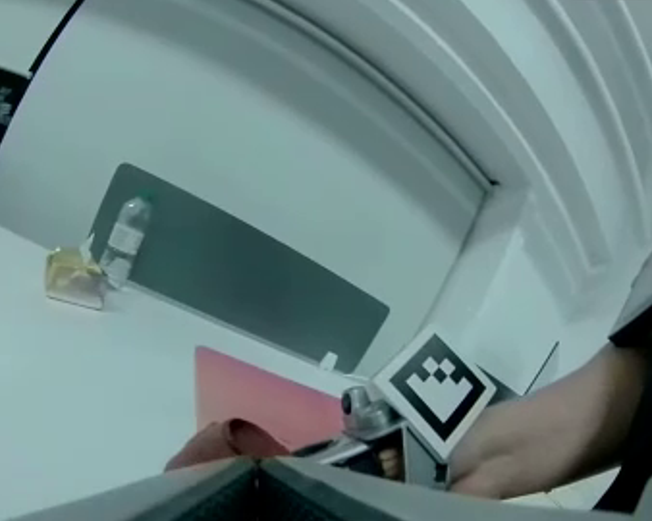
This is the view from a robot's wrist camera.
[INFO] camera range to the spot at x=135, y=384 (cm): 26.2
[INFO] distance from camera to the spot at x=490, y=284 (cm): 116.8
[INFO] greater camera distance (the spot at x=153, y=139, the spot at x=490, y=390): spot at x=153, y=139
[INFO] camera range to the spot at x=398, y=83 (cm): 113.0
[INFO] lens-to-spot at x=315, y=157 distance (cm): 102.0
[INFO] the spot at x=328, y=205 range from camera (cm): 105.5
